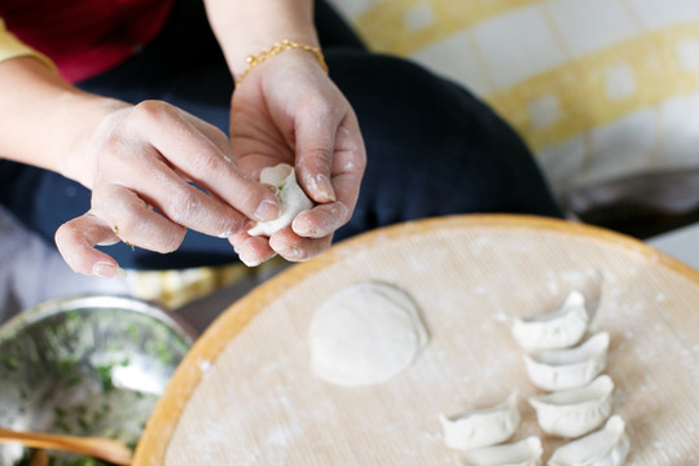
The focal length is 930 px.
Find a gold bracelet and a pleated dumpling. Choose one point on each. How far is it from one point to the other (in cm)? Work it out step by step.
Gold bracelet: at (278, 51), depth ≈ 70.9 cm
Pleated dumpling: at (568, 364), depth ≈ 70.7 cm
Difference in the image plane ≈ 32.6 cm
Depth difference = 70.9 − 70.7 = 0.2 cm
Distance = √(difference in the image plane² + depth difference²) = √(32.6² + 0.2²) = 32.6 cm
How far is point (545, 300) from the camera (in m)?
0.749
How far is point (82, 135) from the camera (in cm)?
60.7
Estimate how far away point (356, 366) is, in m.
0.721
